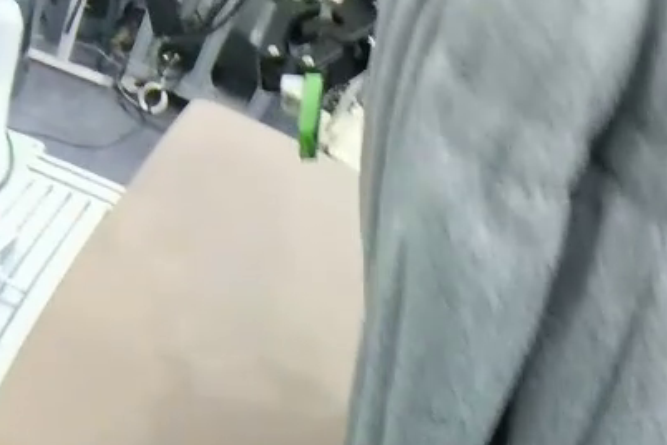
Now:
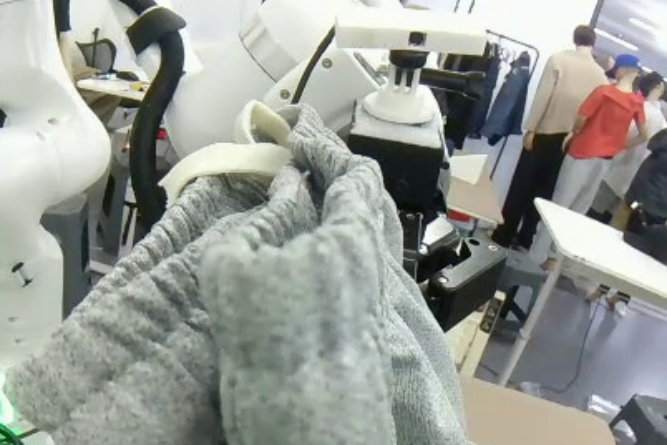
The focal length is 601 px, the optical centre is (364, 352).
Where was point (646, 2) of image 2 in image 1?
out of view
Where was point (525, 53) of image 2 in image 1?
out of view
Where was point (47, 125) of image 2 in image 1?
out of view
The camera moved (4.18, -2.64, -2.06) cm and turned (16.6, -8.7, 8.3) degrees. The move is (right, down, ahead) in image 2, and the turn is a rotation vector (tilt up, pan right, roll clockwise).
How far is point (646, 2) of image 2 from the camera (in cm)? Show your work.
In image 1: out of view, so can't triangulate
Depth ~ 451.7 cm
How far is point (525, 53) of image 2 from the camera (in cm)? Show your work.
In image 1: out of view, so can't triangulate
Depth ~ 369.0 cm
